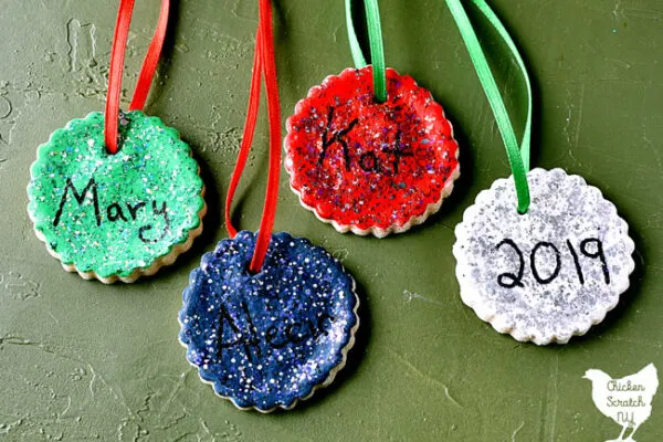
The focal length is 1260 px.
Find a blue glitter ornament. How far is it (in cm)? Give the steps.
Position in the image: (267, 322)
Edges: (188, 355), (354, 286)
Size in the image = sqrt((354 - 188)^2 + (355 - 286)^2) = 180 px
Physical size ≈ 6.9 cm
Depth = focal length * physical size / size in the image = 1260 * 6.9 / 180 = 48.3 cm
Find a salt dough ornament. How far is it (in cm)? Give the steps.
Position in the image: (544, 258)
Edges: (458, 266), (632, 249)
Size in the image = sqrt((632 - 458)^2 + (266 - 249)^2) = 175 px
Physical size ≈ 6.9 cm
Depth = focal length * physical size / size in the image = 1260 * 6.9 / 175 = 49.7 cm
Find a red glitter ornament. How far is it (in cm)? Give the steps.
Position in the image: (370, 153)
Edges: (286, 124), (452, 181)
Size in the image = sqrt((452 - 286)^2 + (181 - 124)^2) = 176 px
Physical size ≈ 7.1 cm
Depth = focal length * physical size / size in the image = 1260 * 7.1 / 176 = 50.8 cm
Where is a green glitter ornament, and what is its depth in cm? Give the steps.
Position in the image: (116, 197)
Edges: (28, 195), (202, 199)
Size in the image = sqrt((202 - 28)^2 + (199 - 195)^2) = 174 px
Physical size ≈ 7.0 cm
Depth = focal length * physical size / size in the image = 1260 * 7.0 / 174 = 50.7 cm
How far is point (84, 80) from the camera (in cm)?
53.3
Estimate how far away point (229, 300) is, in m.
0.49
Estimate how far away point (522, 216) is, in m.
0.50
